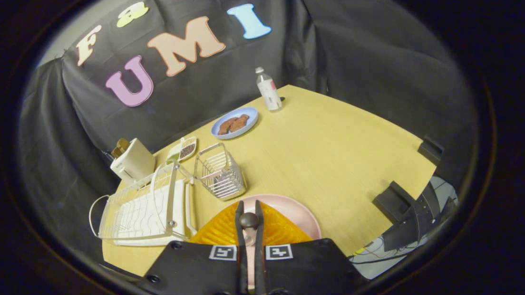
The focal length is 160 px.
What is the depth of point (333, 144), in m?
0.35
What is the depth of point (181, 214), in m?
0.32
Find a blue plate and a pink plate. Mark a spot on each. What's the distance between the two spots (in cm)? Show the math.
Blue plate: pixel (250, 111), depth ≈ 67.0 cm
Pink plate: pixel (284, 204), depth ≈ 26.9 cm
Offset across the image ≈ 29.8 cm
Depth offset = 67.0 - 26.9 = 40.1 cm
Straight-line distance = √(offset across the image² + depth offset²) = √(29.8² + 40.1²) = 50.0 cm
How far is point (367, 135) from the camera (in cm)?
32.3
